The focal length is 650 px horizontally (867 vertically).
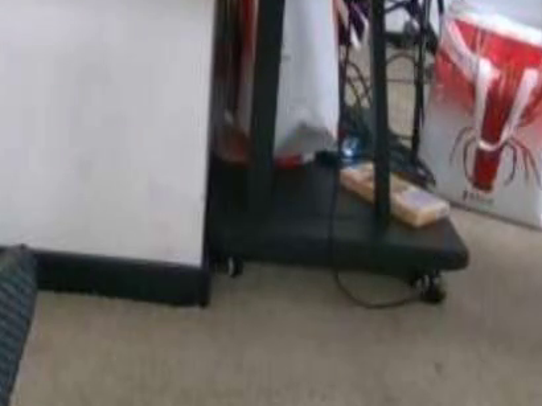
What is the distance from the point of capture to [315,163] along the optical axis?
1.231m

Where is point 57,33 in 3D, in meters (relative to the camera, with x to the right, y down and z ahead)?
(-0.278, -0.166, 0.829)

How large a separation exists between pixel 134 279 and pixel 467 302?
1.755 feet

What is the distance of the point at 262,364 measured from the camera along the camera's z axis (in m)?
0.850

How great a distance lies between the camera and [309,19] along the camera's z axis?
42.11 inches

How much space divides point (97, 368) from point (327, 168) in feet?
1.844

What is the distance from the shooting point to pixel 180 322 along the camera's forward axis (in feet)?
2.976

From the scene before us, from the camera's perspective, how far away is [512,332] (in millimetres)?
1000

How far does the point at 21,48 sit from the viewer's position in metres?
0.831

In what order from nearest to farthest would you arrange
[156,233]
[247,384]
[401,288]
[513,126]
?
1. [247,384]
2. [156,233]
3. [401,288]
4. [513,126]

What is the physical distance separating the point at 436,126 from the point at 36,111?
2.779 feet

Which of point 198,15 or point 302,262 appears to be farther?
point 302,262

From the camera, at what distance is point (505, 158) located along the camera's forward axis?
1.314 meters

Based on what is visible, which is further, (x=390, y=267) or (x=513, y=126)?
(x=513, y=126)

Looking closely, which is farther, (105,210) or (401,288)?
(401,288)

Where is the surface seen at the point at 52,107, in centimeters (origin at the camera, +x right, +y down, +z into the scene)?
(-29.4, -9.6, 85.6)

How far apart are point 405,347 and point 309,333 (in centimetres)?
13.6

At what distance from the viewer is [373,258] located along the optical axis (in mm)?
1009

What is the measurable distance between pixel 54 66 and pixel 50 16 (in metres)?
0.050

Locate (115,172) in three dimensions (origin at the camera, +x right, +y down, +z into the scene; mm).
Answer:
(-214, -31, 887)

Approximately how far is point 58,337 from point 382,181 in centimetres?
52.8

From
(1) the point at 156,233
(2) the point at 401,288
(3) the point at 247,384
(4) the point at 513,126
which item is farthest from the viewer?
(4) the point at 513,126

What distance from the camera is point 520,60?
1.284 meters
